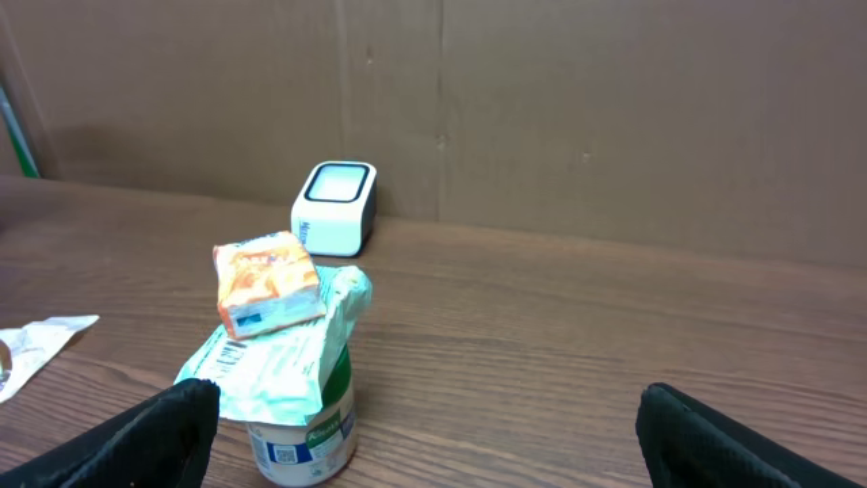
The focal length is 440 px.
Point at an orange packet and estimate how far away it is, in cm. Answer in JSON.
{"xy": [268, 298], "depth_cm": 23.3}
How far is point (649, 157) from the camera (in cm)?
54.6
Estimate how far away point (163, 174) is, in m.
0.779
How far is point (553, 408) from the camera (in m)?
0.331
